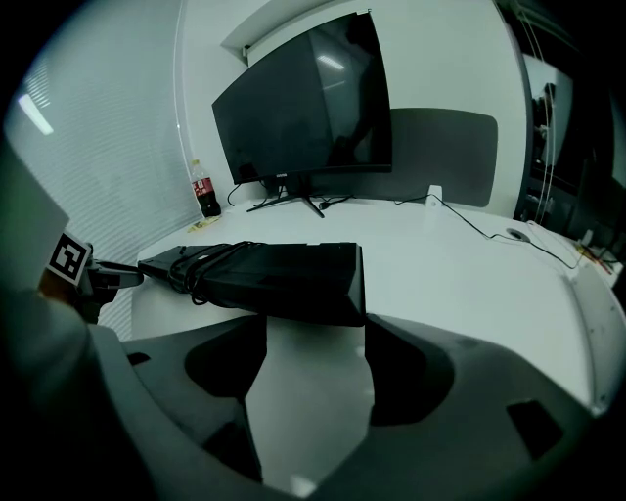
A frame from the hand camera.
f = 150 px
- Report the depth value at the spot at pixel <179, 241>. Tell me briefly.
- Close to 397 mm.
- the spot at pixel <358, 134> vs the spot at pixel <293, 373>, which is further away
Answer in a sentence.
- My answer is the spot at pixel <358, 134>.
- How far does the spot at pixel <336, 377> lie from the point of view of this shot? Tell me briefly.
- Depth: 94 mm.
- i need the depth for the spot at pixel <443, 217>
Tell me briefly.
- Roughly 283 mm.
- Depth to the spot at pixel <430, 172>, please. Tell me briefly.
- 303 mm, roughly.
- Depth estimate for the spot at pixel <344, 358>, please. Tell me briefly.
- Around 106 mm.
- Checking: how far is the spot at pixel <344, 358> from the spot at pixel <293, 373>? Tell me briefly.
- Around 44 mm, point to point.
